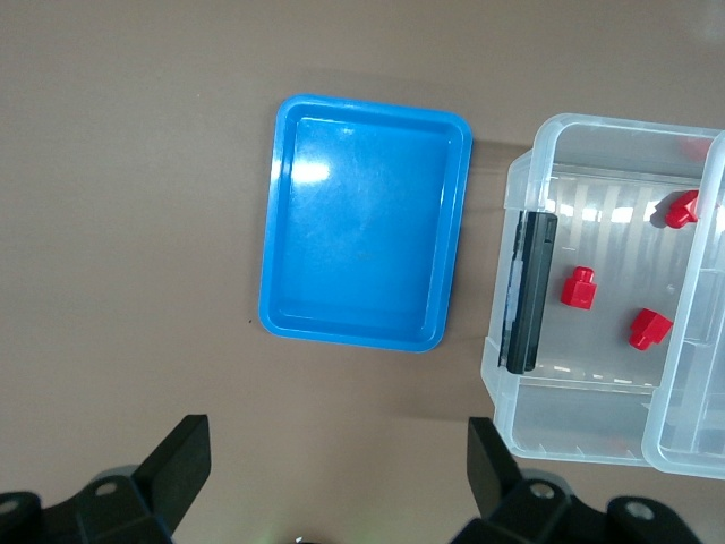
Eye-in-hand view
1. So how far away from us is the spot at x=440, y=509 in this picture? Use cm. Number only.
70
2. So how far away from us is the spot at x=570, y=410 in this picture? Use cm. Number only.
61
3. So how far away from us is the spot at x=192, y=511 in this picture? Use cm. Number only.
69
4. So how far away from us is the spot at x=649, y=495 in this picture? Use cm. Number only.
70
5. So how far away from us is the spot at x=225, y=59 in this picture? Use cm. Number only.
59
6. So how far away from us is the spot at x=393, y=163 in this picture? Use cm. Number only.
62
